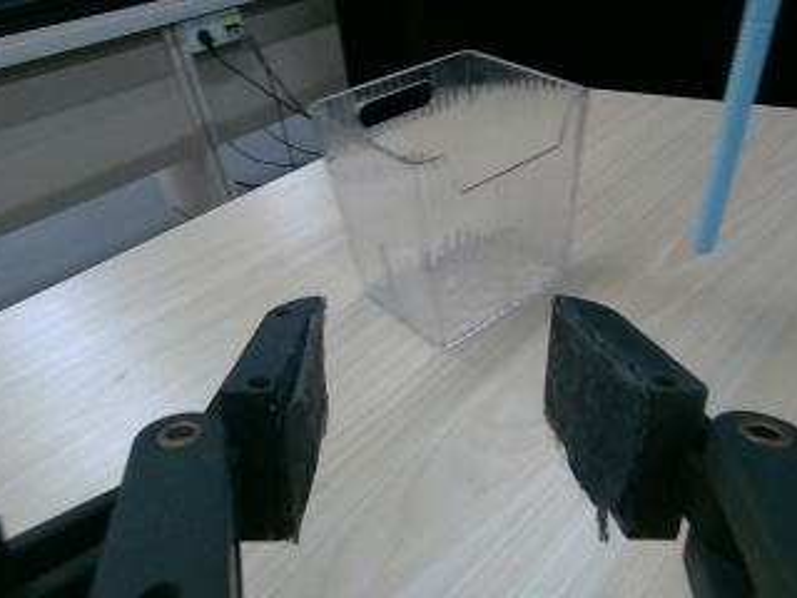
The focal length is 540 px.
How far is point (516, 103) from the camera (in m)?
0.293
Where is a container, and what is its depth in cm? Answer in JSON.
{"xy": [449, 138], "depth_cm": 32.5}
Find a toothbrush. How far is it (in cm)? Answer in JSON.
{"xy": [750, 73], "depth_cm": 18.4}
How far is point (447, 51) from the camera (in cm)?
120.4
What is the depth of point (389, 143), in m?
0.307
